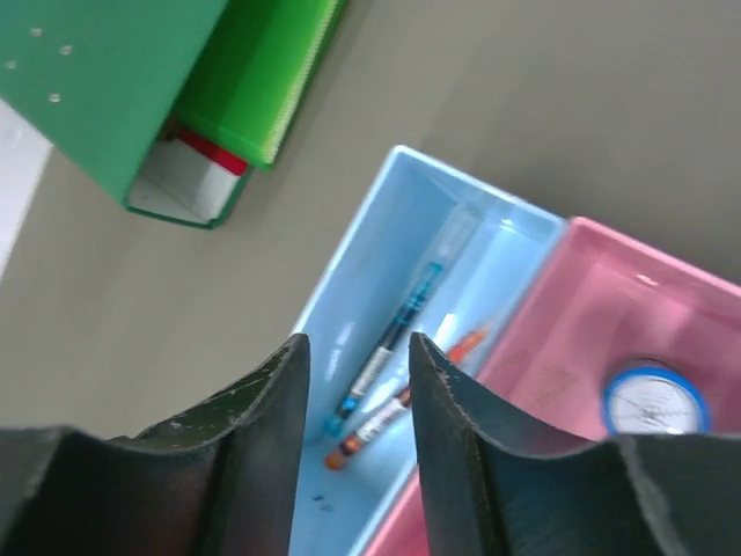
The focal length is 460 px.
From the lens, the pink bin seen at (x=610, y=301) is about 7.7 inches away.
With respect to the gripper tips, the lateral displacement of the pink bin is 4.2 inches right.
